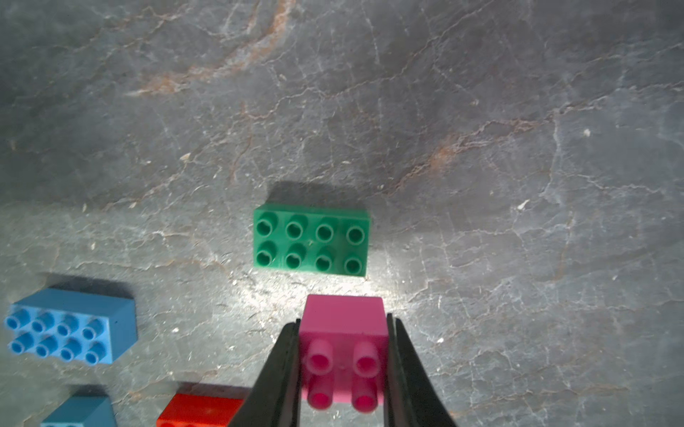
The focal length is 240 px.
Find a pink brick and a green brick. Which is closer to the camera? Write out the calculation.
Pink brick: pixel (343, 328), depth: about 8.4 cm
Green brick: pixel (305, 239), depth: about 13.0 cm
Comparison: 8.4 < 13.0
Answer: pink brick
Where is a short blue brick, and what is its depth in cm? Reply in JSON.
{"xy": [67, 325], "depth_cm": 14.4}
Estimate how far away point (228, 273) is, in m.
0.158
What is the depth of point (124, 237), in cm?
15.7
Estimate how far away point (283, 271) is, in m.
0.155
